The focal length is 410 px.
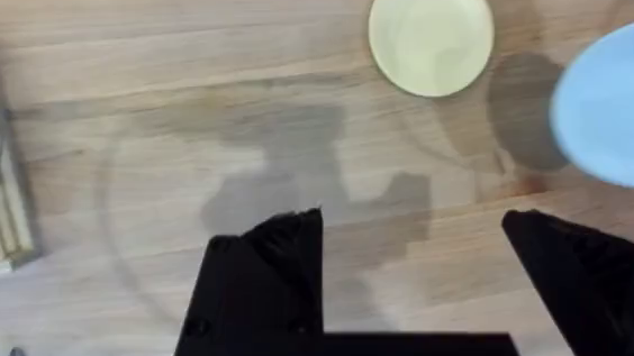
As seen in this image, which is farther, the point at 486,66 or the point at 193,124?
the point at 486,66

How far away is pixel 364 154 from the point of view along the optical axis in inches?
14.62

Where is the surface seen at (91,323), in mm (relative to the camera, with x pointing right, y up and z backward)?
(-194, -126, -351)

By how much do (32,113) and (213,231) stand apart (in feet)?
0.57

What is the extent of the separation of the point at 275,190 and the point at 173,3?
0.18 metres

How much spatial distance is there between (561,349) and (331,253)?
0.845 feet

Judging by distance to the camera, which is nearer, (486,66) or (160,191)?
(160,191)

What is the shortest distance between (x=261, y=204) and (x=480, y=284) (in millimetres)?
223

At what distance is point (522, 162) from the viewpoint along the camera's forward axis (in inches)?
15.38

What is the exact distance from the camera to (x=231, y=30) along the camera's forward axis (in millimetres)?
353

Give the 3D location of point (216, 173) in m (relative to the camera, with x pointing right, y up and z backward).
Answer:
(-0.087, 0.004, -0.356)

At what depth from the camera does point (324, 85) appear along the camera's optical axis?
14.35 inches

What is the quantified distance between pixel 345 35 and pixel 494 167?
0.608 ft

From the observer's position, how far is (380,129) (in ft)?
1.22

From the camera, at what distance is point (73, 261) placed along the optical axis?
34.6 cm

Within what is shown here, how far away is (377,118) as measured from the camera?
0.37 m

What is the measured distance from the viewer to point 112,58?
342 millimetres

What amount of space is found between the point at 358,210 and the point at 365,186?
23 millimetres

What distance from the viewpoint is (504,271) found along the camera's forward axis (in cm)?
39.3

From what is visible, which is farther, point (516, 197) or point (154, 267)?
point (516, 197)

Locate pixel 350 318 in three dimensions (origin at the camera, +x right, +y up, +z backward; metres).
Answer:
(0.031, -0.131, -0.377)
